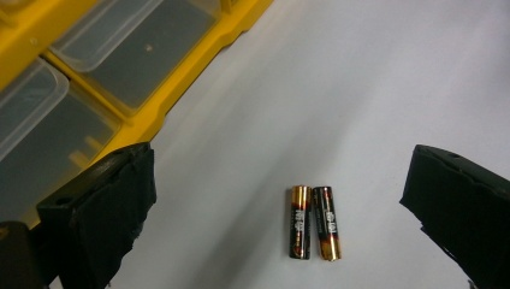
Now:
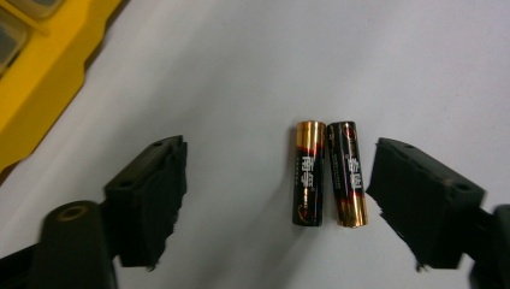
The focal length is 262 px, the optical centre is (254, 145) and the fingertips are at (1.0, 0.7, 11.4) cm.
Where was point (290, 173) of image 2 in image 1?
[287, 221]
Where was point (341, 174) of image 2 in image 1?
[322, 222]
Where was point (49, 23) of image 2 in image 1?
[134, 118]
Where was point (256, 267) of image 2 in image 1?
out of view
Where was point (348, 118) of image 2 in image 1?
[326, 184]
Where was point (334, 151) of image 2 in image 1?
[317, 206]
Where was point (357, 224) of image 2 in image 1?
[334, 258]
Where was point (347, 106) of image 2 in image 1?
[326, 176]
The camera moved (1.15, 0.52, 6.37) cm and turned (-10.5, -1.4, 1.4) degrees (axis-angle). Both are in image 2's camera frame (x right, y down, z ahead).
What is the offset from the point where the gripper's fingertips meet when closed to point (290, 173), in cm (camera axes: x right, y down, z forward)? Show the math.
Same point in image 1: (287, 221)
Lens distortion: small
With the camera's turn undone = (287, 221) rotated by (10.5, 1.4, -1.4) degrees = (293, 170)
Disparity in x = 293 - 290 = 3 px, too small to triangulate
Depth: about 13.4 cm
Right of the camera = (x - centre x) * depth / focal length = (290 - 254) * 13.4 / 262 = 1.8 cm
Down from the camera = (y - centre y) * depth / focal length = (173 - 145) * 13.4 / 262 = 1.4 cm
Offset = (right, down, depth) - fingertips = (1.8, 1.4, 13.4) - (1.0, 0.7, 11.4) = (0.8, 0.7, 2.0) cm
Between the fingers? no
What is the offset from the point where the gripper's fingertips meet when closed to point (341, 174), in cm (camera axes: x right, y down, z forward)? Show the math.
Same point in image 1: (322, 222)
Lens distortion: small
With the camera's turn undone = (322, 222) rotated by (10.5, 1.4, -1.4) degrees = (328, 171)
Disparity in x = 328 - 341 = -13 px
Pixels from centre = 328 - 254 = 74 px
Depth = (focal length * move right - pixels from centre * move ahead) / disparity = (262 * 1.15 - 74 * 6.37) / (-13) = (301.3 - 471.38) / (-13) = -170.08 / (-13) = 13.1 cm
Right of the camera = (x - centre x) * depth / focal length = (341 - 254) * 13.1 / 262 = 4.4 cm
Down from the camera = (y - centre y) * depth / focal length = (174 - 145) * 13.1 / 262 = 1.4 cm
Offset = (right, down, depth) - fingertips = (4.4, 1.4, 13.1) - (1.0, 0.7, 11.4) = (3.4, 0.7, 1.7) cm
Between the fingers? maybe
